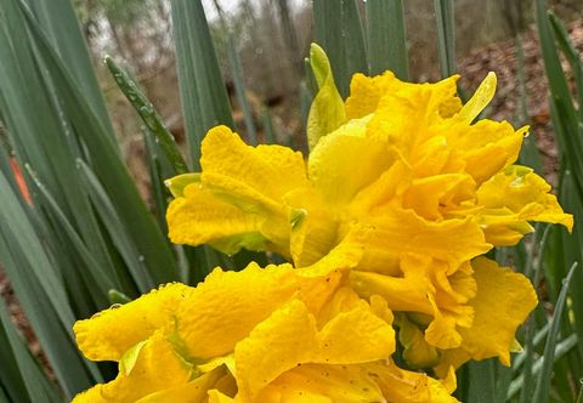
Input: How big is the double daffodil bloom at (x=386, y=209) along its longest side?
(A) 16 cm
(B) 8 cm
Output: (B)
Input: Which is farther out, the ruffled yellow petal at (x=247, y=304) or the long green leaf blade at (x=147, y=115)?
(A) the long green leaf blade
(B) the ruffled yellow petal
Output: (A)
